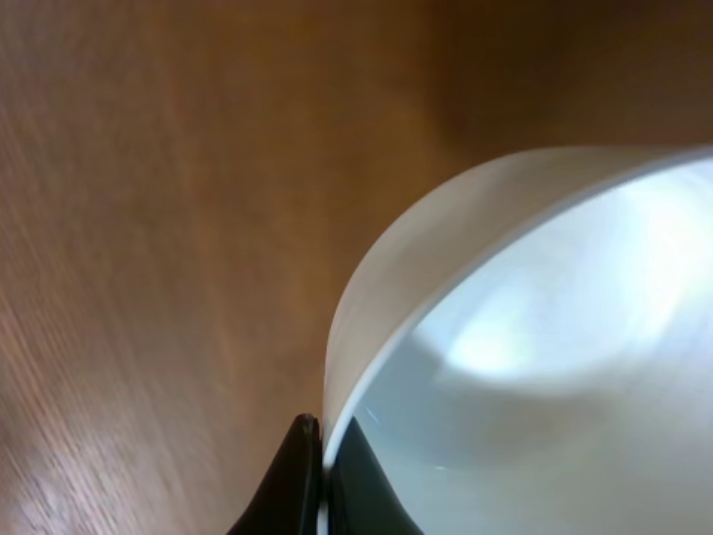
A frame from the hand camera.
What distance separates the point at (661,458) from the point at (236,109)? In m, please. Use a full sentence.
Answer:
The straight-line distance between the point at (661,458) and the point at (236,109) is 0.166 metres.
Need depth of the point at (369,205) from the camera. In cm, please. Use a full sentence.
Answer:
The range from the camera to the point at (369,205) is 18.6 centimetres.
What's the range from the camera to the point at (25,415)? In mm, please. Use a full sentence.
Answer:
The range from the camera to the point at (25,415) is 179 millimetres.
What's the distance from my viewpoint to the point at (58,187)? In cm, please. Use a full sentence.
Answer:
The point at (58,187) sits 15.5 centimetres from the camera.
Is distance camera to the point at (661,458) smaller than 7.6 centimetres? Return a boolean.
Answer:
False
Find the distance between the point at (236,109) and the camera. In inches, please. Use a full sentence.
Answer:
The distance from the camera to the point at (236,109) is 6.4 inches.
